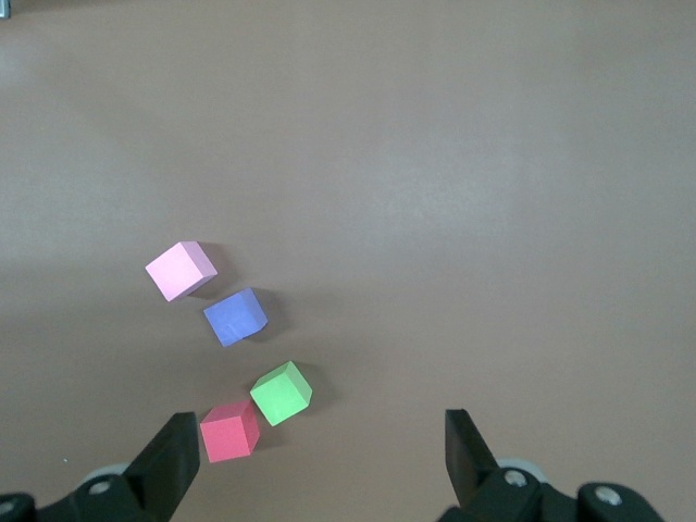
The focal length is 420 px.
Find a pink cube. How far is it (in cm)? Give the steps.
Pixel: (179, 271)
Edge pixels: (156, 286), (205, 253)
Span in pixels = sqrt((205 - 156)^2 + (286 - 253)^2) = 59 px
Real span: about 8.1 cm
Distance = focal length * real span / span in pixels = 420 * 8.1 / 59 = 57.7 cm
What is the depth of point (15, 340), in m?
0.657
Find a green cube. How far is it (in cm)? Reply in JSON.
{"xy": [282, 393], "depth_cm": 58.5}
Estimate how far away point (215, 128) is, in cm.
62.1
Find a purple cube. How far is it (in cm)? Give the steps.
Pixel: (235, 317)
Edge pixels: (214, 329), (260, 305)
Span in pixels = sqrt((260 - 214)^2 + (329 - 305)^2) = 52 px
Real span: about 7.1 cm
Distance = focal length * real span / span in pixels = 420 * 7.1 / 52 = 57.3 cm
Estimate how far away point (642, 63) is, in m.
0.591
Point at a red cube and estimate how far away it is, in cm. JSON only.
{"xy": [230, 431], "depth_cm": 59.1}
